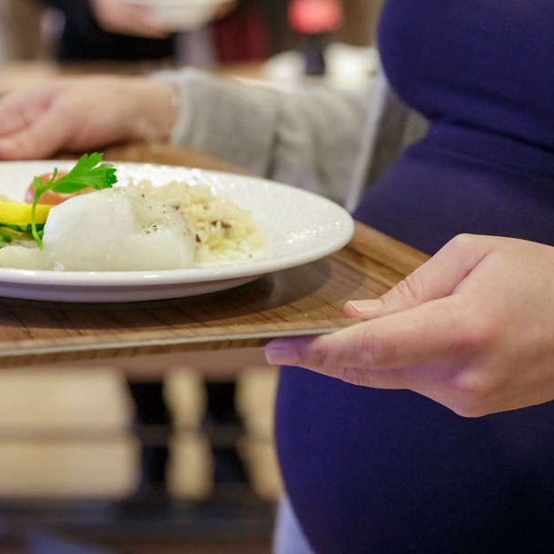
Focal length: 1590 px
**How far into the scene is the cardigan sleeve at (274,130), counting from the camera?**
~113.4cm

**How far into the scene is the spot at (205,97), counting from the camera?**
~109.8cm

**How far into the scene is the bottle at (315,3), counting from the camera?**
~219.3cm

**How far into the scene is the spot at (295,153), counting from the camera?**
~114.7cm

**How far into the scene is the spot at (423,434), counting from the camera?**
~86.6cm

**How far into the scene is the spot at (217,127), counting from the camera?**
~109.6cm

